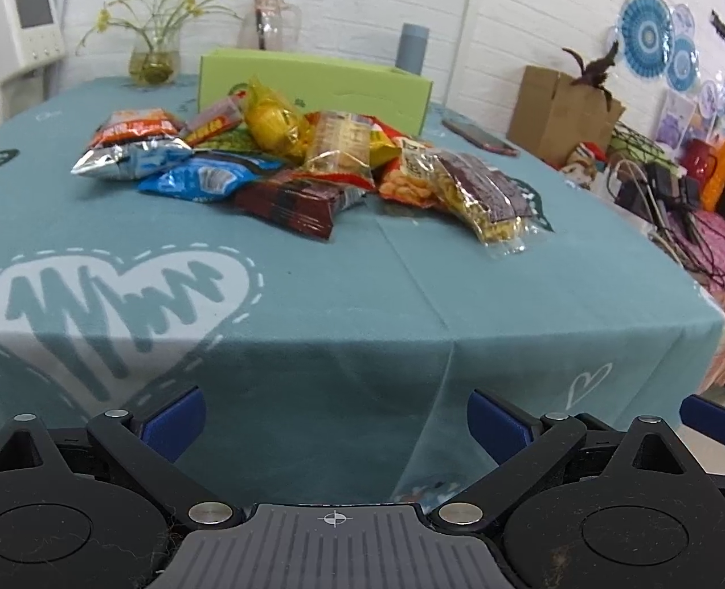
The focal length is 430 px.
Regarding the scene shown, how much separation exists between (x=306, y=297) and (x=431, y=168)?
0.172 m

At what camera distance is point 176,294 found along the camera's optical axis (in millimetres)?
201

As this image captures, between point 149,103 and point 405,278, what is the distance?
53.5cm

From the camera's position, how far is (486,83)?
99.3cm

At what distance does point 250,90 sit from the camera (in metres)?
0.306

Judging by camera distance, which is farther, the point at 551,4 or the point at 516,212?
the point at 551,4

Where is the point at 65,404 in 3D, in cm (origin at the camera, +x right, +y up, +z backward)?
(-14.8, -5.6, -17.0)

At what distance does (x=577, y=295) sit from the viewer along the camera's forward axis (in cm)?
28.7

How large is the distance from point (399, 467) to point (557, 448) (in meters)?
0.192

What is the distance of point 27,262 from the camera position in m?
0.193

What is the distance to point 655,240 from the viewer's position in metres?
0.740

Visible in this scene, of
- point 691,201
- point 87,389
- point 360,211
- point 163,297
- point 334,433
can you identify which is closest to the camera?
point 87,389

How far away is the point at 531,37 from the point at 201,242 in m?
1.104

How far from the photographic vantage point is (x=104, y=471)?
0.079 meters

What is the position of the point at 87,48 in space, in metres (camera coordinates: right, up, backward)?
(-0.620, 0.565, -0.698)

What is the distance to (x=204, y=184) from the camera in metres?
0.281

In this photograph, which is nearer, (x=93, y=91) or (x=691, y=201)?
(x=93, y=91)

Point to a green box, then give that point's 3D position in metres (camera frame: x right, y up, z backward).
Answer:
(314, 84), at (-0.054, 0.244, -0.448)

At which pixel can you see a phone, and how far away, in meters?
(480, 137), 0.653 meters
